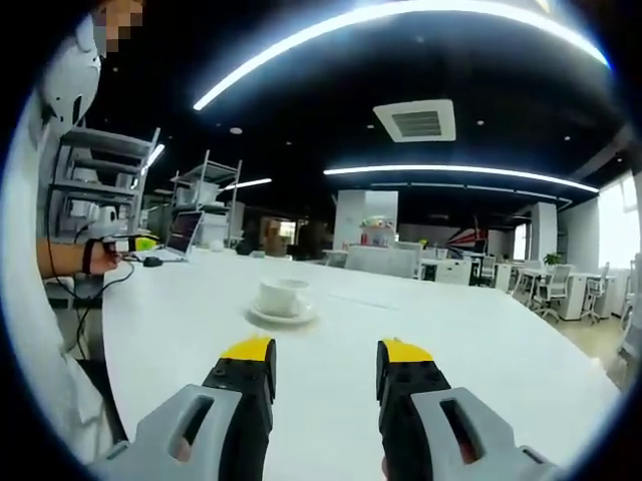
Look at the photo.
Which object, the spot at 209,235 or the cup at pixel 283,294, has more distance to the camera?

spot at 209,235

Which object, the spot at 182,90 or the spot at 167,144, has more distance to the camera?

spot at 167,144

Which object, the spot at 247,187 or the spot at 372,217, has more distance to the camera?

spot at 247,187

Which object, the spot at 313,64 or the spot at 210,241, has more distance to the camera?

spot at 210,241

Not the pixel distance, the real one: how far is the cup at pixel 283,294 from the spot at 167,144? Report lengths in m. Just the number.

4.80

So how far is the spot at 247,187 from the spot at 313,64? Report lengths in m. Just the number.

4.30

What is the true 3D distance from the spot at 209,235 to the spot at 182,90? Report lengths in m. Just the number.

2.15

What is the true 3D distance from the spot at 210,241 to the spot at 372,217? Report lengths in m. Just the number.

3.33

